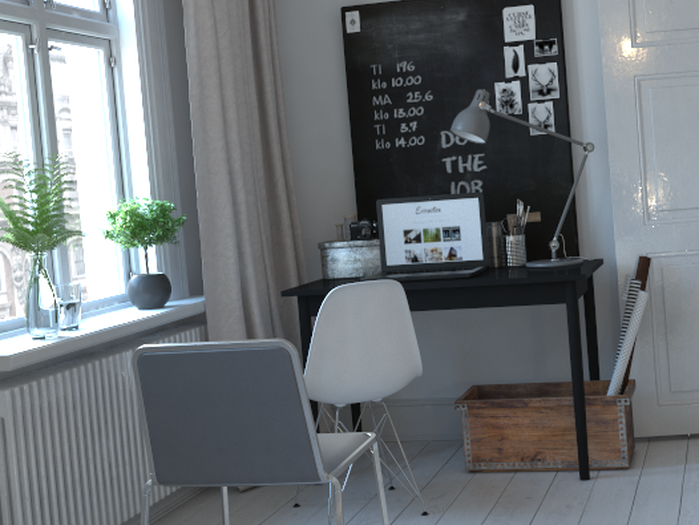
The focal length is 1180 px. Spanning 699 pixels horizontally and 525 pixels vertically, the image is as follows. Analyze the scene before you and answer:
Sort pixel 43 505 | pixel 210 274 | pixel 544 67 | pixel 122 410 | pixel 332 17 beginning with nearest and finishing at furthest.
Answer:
1. pixel 43 505
2. pixel 122 410
3. pixel 210 274
4. pixel 544 67
5. pixel 332 17

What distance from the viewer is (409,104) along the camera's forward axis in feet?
16.5

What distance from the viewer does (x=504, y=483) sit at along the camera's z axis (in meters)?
4.34

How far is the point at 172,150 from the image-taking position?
4.66m

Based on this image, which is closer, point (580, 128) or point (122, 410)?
point (122, 410)

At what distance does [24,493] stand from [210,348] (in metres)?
0.94

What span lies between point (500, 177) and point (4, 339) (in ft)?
7.10

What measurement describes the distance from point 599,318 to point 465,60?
1.23 m

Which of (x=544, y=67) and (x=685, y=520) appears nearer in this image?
(x=685, y=520)

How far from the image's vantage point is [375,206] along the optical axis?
5.12 metres

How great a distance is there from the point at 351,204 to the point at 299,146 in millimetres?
348

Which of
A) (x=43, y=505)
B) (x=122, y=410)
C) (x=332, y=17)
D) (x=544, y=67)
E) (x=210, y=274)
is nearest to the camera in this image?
(x=43, y=505)

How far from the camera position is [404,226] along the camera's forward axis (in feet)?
15.6

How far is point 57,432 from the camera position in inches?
141

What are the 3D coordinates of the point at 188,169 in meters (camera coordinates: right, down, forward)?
(-0.65, -0.38, 4.83)

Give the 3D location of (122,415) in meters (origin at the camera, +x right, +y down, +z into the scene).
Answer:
(-0.74, 0.50, 3.95)

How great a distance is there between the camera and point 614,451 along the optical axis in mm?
4353

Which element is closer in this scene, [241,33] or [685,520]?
[685,520]

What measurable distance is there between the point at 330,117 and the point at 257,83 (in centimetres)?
39

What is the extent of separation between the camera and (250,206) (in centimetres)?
475

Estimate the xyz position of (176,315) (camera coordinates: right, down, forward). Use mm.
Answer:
(-609, 187, 4250)

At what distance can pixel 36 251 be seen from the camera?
3.63 meters

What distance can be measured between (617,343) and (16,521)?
8.46 feet
